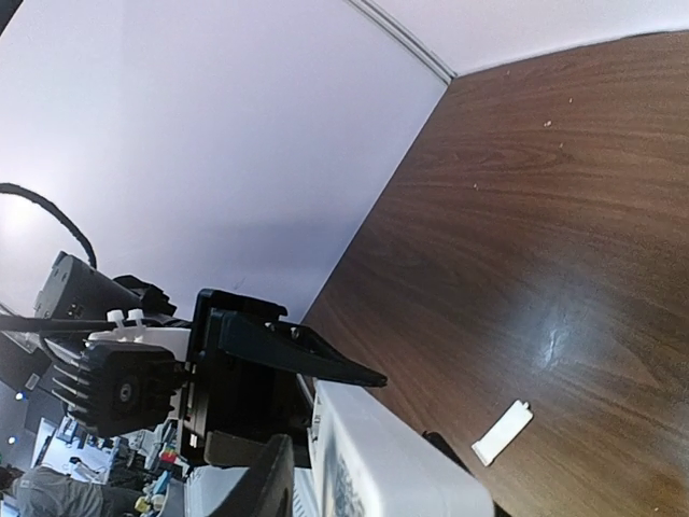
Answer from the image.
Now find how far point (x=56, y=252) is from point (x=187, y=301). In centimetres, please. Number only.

31.2

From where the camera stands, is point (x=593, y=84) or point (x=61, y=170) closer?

point (x=593, y=84)

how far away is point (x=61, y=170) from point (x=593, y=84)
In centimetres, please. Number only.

93.1

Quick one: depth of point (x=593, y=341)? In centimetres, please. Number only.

25.5

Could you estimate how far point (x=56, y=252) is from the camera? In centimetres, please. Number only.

58.5

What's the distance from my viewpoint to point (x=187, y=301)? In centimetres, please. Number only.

71.3

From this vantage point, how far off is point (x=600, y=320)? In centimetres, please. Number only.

25.9

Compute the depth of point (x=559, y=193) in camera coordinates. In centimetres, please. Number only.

36.3

